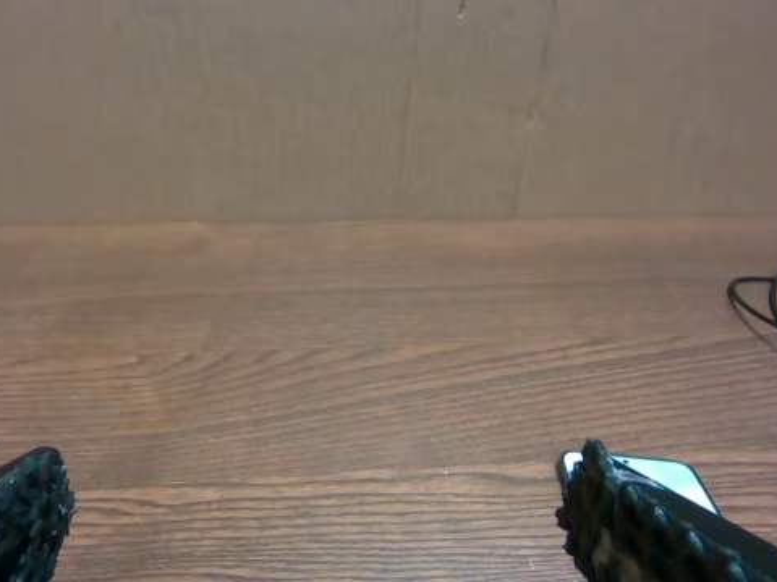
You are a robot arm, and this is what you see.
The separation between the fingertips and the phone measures 11.4 inches.
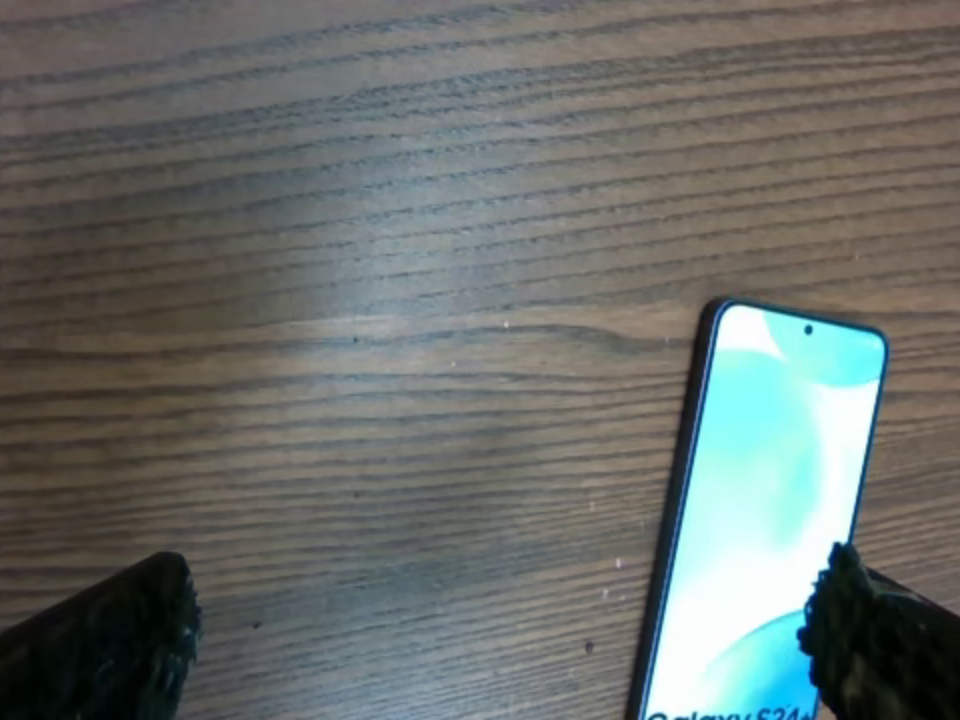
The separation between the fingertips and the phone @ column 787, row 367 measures 6.1 inches.
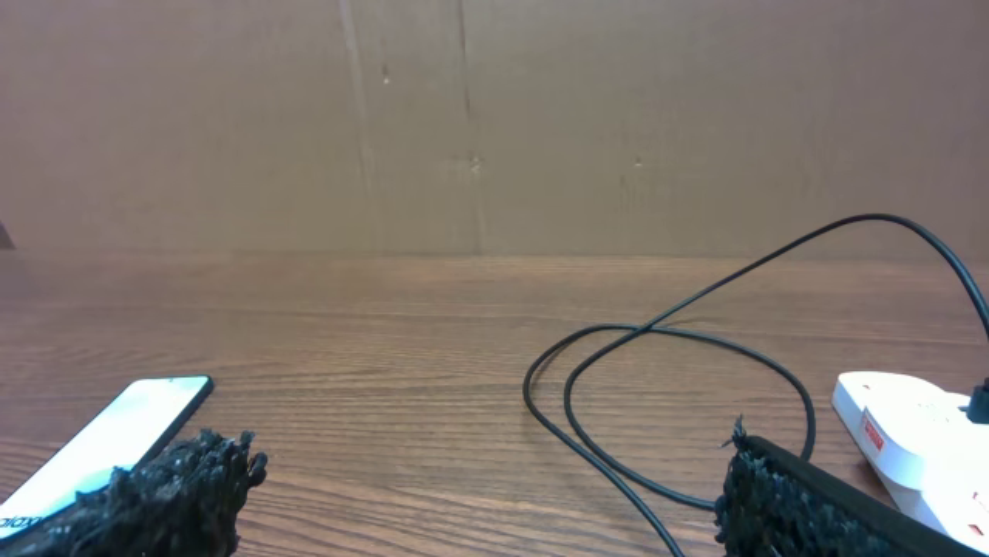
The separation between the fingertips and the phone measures 16.2 inches.
